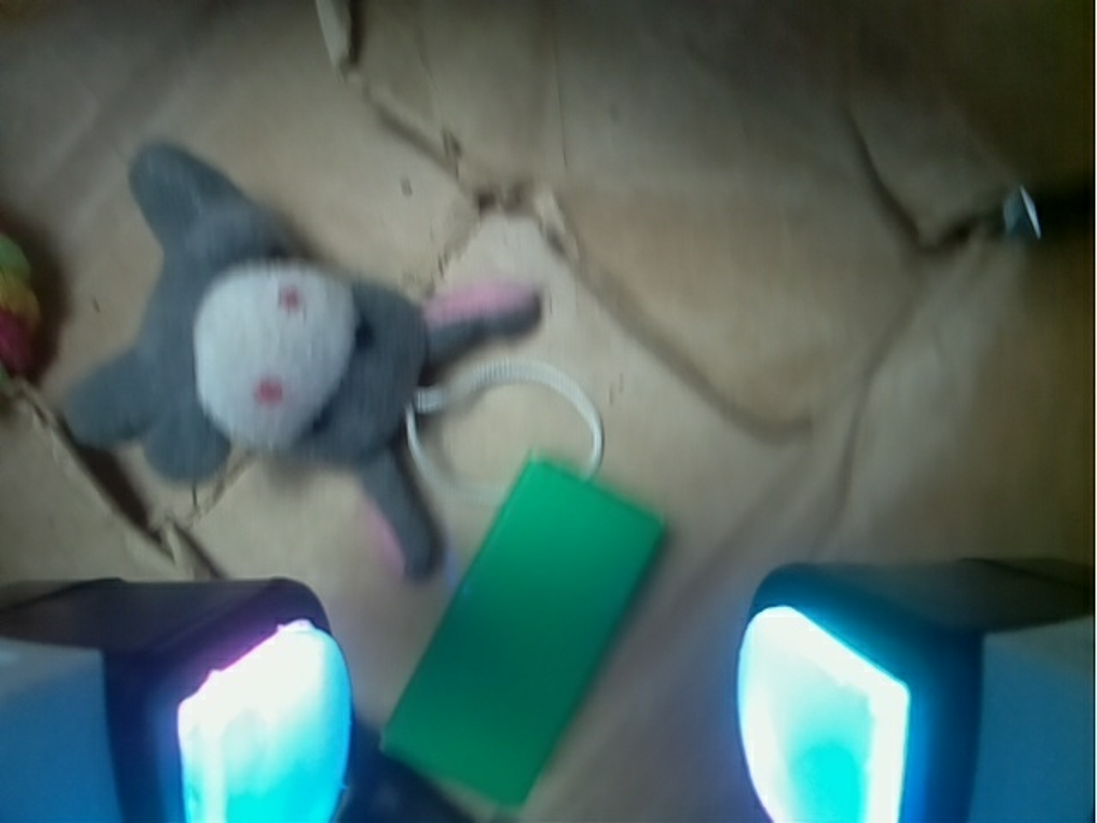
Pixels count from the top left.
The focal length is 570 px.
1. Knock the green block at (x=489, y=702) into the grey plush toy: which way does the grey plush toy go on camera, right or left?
Left.
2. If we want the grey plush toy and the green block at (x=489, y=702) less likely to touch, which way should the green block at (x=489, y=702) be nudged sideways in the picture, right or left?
Right.
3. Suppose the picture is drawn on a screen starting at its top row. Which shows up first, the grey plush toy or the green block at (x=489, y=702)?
The grey plush toy.
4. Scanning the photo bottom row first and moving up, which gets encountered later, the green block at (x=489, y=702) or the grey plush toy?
The grey plush toy.
